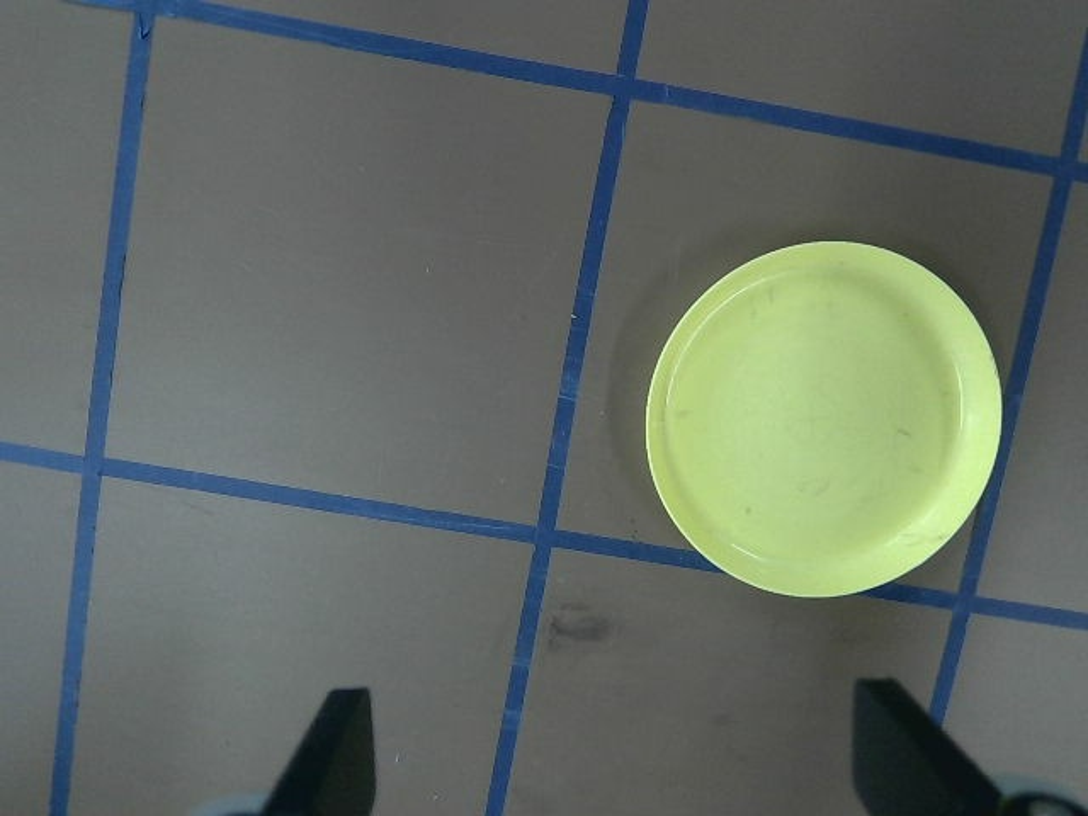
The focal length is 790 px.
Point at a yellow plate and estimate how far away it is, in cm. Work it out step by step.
Location: (825, 403)
Edges: (646, 419), (1000, 419)
Size in pixels = 1000 − 646 = 354 px
Physical size ≈ 18.3 cm
Depth = focal length × physical size ÷ size in pixels = 790 × 18.3 ÷ 354 = 40.8 cm
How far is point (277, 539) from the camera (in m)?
0.421
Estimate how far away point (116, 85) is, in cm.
38.9
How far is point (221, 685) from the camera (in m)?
0.431
